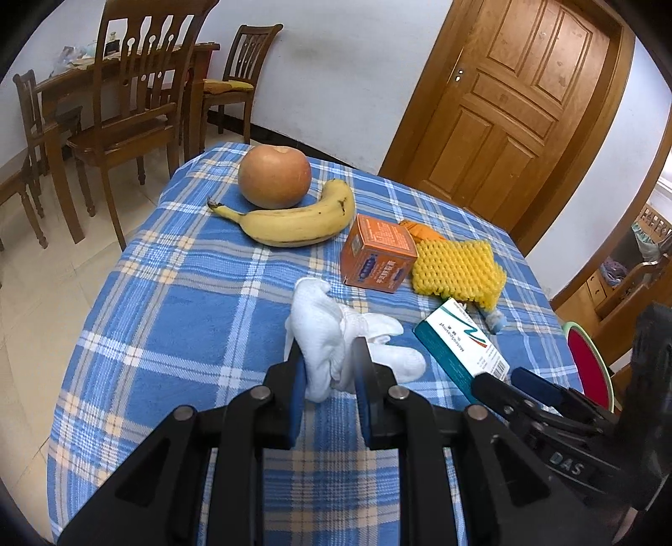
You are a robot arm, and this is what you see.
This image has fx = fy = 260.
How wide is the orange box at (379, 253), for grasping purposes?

5.9 centimetres

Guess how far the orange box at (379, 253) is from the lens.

18.8 centimetres

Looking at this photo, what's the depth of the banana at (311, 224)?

20.5 centimetres

